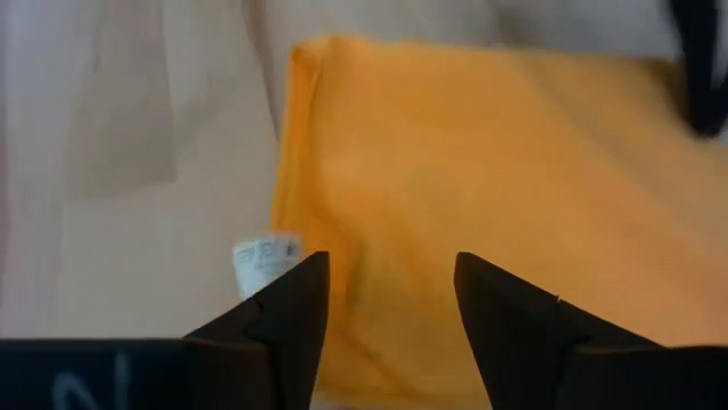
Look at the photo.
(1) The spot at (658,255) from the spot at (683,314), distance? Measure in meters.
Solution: about 0.023 m
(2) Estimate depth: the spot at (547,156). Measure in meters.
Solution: about 0.158 m
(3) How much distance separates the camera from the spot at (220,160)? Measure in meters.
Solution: about 0.159 m
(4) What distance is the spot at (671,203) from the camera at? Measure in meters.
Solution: about 0.152 m
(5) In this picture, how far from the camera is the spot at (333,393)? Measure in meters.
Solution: about 0.120 m
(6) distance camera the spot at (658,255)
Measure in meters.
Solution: about 0.143 m
